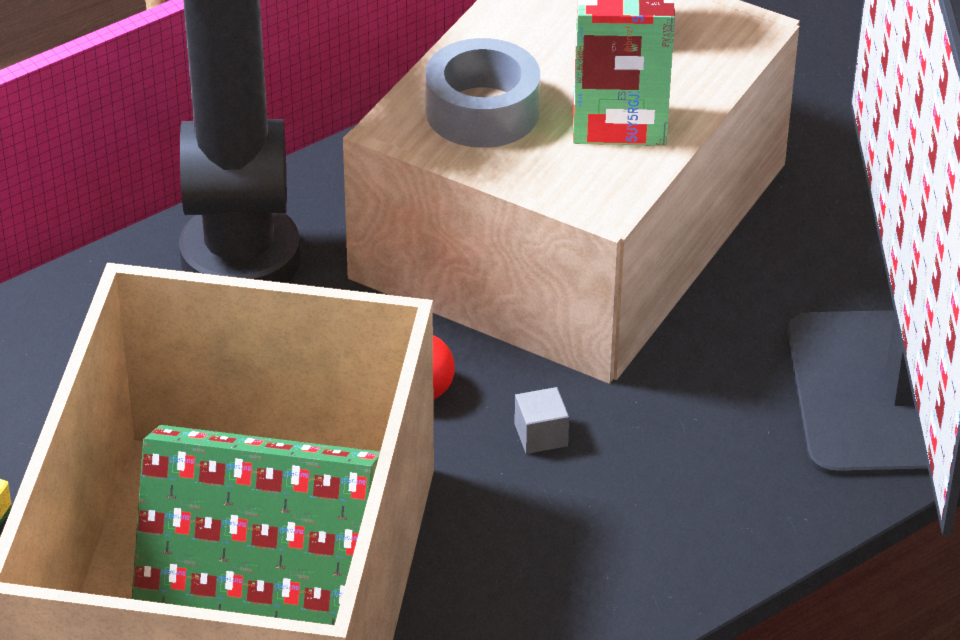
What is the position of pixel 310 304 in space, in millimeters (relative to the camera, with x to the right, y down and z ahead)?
(-153, -14, 2526)

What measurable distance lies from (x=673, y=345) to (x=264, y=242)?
42.5 cm

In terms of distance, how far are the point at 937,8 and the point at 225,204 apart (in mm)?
751

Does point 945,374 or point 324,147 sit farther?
point 324,147

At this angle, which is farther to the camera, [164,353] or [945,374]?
[164,353]

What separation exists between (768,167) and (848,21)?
315mm

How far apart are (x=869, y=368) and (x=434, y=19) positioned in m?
0.69

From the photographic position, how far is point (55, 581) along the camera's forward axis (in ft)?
8.04

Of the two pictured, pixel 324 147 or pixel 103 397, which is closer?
pixel 103 397

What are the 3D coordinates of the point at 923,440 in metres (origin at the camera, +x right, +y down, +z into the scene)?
(0.399, 0.108, 2.520)

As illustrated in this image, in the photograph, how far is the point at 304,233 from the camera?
9.549 ft

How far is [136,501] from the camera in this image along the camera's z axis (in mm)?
2628

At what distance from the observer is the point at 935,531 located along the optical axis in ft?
11.85

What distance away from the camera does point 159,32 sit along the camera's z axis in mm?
2886

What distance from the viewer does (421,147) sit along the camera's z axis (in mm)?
2725

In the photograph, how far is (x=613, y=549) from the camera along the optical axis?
2.59m

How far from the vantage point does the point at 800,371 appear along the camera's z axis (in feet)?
9.02
